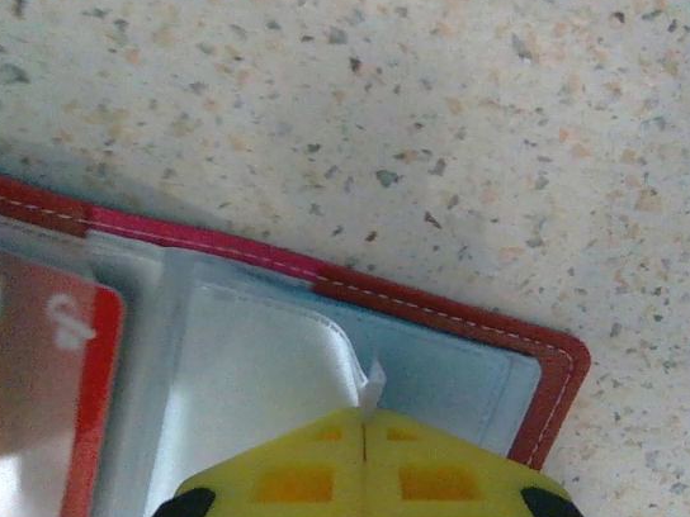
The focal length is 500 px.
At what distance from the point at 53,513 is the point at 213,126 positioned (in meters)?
0.09

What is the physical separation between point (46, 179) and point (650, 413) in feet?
0.44

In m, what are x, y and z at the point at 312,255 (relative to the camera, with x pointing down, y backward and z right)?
(-0.001, -0.098, -0.006)

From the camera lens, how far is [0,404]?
98 mm

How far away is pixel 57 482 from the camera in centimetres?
10.3

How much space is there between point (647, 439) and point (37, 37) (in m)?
0.15

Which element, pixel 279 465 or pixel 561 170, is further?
pixel 561 170

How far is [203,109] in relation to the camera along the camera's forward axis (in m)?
0.09

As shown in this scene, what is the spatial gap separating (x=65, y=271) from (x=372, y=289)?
57 millimetres

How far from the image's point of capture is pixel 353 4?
8.5cm

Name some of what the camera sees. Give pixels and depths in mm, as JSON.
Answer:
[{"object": "pale card", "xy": [254, 409], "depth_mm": 101}]

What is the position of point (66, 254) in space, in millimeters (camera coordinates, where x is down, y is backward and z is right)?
(-1, -94, -52)

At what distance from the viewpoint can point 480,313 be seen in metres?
0.10

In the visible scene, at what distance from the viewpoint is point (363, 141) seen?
9.2cm

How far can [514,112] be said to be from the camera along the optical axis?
0.09 m

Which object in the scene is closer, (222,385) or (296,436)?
(296,436)

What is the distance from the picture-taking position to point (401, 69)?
88mm

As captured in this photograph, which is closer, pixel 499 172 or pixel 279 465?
pixel 279 465
